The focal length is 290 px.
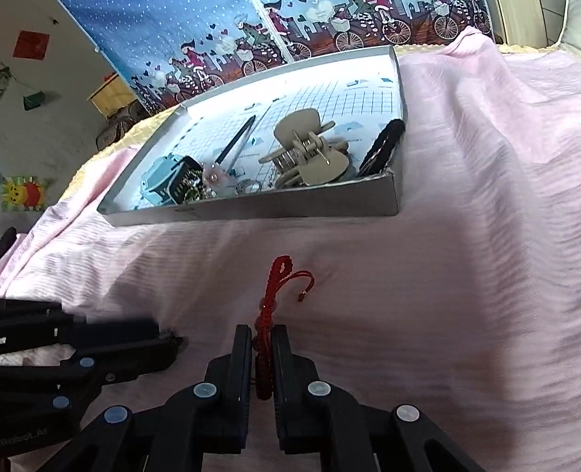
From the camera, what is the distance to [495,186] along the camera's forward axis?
0.132 meters

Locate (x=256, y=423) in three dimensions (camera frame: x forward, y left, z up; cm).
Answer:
(10.6, 1.3, -8.1)

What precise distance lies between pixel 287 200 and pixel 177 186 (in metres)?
0.091

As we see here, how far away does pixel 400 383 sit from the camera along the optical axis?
0.098 meters

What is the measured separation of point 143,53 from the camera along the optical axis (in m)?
0.927

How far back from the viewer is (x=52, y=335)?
115 millimetres

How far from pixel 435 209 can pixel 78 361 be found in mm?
203

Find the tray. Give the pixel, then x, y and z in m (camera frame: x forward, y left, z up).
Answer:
[264,213], at (0.203, 0.018, 0.016)

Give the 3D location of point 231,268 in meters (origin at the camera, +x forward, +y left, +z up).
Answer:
(0.187, 0.039, -0.022)

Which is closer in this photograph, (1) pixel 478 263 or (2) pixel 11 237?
(1) pixel 478 263

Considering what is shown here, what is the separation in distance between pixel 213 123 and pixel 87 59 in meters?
2.653

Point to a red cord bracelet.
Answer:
[280, 269]

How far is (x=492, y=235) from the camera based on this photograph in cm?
12.1

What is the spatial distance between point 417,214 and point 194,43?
1115 millimetres

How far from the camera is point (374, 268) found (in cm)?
14.3

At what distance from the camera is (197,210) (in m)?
0.227

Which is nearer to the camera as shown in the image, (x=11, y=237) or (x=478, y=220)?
(x=478, y=220)

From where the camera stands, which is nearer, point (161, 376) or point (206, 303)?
point (161, 376)

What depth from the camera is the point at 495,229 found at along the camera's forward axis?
0.397 ft
